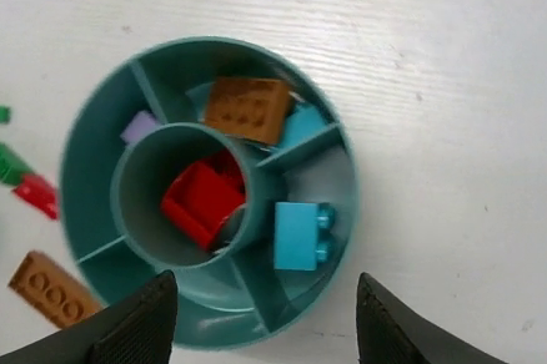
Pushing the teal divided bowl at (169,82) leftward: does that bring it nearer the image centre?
No.

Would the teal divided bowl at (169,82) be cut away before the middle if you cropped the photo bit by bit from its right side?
No.

